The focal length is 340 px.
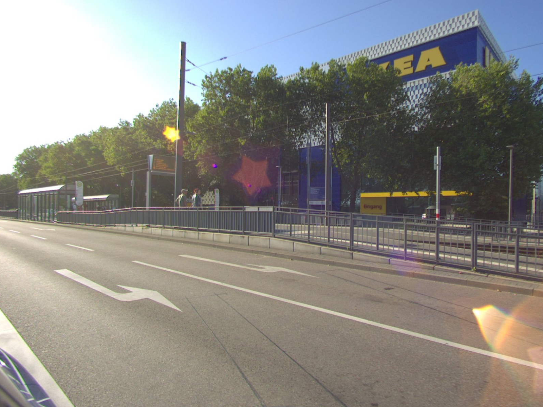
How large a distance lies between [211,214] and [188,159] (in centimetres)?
3619

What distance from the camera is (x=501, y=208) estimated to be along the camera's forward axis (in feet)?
107

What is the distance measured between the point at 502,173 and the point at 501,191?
122 inches

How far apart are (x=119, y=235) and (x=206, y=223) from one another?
6.71 metres

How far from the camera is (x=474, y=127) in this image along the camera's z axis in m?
32.2

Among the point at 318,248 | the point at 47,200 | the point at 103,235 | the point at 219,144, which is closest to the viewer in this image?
the point at 318,248

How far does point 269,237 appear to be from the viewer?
1119 cm

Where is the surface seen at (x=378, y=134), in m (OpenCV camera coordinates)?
(11.46, -7.16, 35.66)

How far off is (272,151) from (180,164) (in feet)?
83.9

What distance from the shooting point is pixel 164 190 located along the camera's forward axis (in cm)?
6409

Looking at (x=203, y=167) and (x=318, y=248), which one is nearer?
(x=318, y=248)

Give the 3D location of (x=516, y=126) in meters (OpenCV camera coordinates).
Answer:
(21.50, -6.58, 28.87)

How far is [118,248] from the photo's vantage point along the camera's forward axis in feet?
40.4

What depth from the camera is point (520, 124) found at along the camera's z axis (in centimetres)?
2957

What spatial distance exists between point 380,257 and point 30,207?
125 ft

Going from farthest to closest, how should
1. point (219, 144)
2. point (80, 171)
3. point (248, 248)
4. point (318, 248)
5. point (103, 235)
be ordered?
point (80, 171) → point (219, 144) → point (103, 235) → point (248, 248) → point (318, 248)

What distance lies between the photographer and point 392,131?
40.5 metres

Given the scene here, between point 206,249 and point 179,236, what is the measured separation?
2.77 meters

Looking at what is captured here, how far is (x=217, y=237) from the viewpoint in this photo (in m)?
12.4

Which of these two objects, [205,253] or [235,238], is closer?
[205,253]

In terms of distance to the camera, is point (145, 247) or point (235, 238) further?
point (145, 247)

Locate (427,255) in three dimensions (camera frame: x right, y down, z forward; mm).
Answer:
(3917, 1270, 8389)

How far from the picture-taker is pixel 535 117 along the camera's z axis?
31161mm
